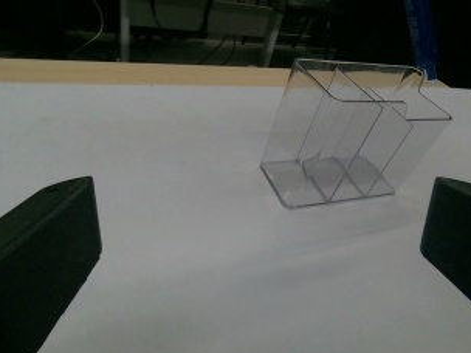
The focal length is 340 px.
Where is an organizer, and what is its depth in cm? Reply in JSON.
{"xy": [358, 126], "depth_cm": 23.0}
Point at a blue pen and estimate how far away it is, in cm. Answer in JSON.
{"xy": [422, 42], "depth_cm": 19.6}
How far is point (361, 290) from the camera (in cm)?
23.1
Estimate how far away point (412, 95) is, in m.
0.291
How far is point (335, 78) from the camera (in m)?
0.264
